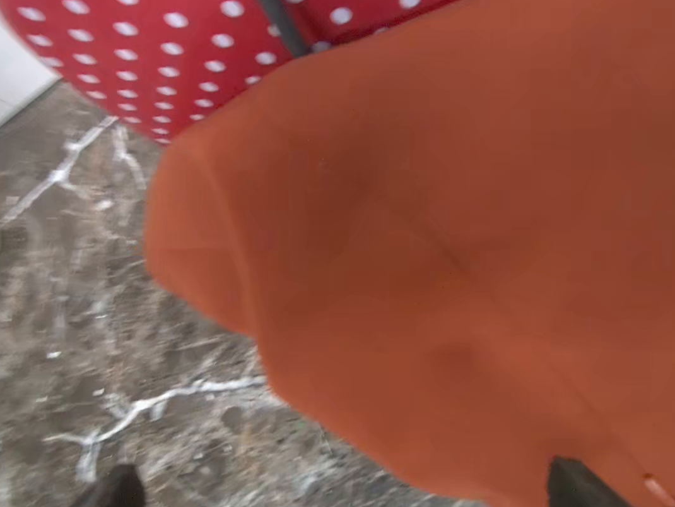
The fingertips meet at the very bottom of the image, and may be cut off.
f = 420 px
Question: Tell me if the toaster @ (136,31) is further right than the fingers. Return a boolean.
Answer: False

Question: how much further forward from the jaw tips to the toaster @ (136,31)
Report lengths in cm. Use a full sentence.
Answer: The along-axis distance from the fingertips to the toaster @ (136,31) works out to 11.9 centimeters.

Question: Up or down, and how much, to bring the fingers in line with the toaster @ (136,31) in the wrist camera picture (cm)? Use a full sentence.
Answer: From the hand camera's perspective, the toaster @ (136,31) is offset from the gripper centerline by 8.3 centimeters up.

